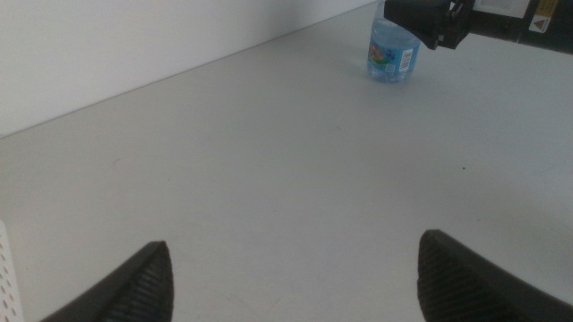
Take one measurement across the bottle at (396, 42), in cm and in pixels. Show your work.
Physical size ≈ 6.2 cm
Endpoints: (371, 39), (418, 45)
Size in the image = sqrt((418 - 371)^2 + (45 - 39)^2) = 47 px
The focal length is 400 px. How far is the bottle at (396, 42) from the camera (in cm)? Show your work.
Depth = focal length * physical size / size in the image = 400 * 6.2 / 47 = 52.8 cm
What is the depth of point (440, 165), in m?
0.48
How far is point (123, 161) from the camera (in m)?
0.51
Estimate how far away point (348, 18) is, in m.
0.69
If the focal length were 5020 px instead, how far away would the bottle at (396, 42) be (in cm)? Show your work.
Depth = focal length * physical size / size in the image = 5020 * 6.2 / 47 = 662.2 cm
